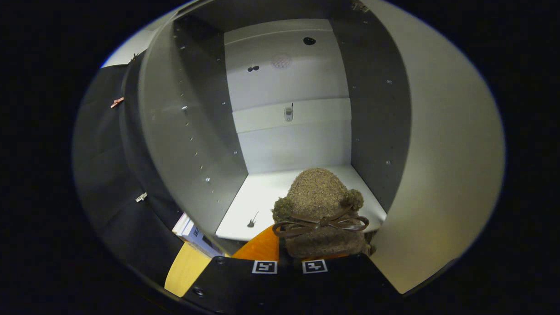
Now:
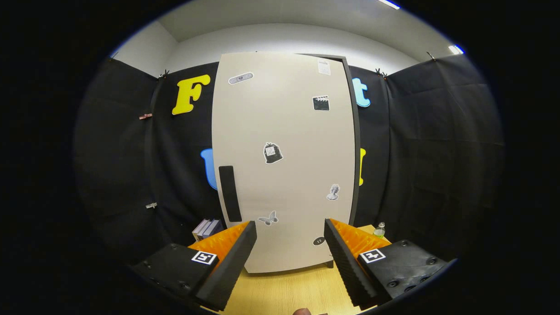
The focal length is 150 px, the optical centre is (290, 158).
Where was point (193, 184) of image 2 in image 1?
hidden
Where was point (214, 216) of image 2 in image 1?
hidden
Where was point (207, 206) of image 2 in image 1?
hidden
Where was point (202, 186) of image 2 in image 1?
hidden
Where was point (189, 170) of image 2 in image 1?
hidden
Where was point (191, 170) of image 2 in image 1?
hidden
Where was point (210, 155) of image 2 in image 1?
hidden
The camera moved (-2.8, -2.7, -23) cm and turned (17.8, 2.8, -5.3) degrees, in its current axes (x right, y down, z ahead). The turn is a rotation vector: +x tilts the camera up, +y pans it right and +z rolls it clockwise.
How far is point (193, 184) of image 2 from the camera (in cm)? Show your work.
In image 1: hidden, so can't triangulate
Estimated depth: about 73.6 cm
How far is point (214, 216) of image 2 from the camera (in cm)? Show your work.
In image 1: hidden, so can't triangulate
Estimated depth: about 76.5 cm
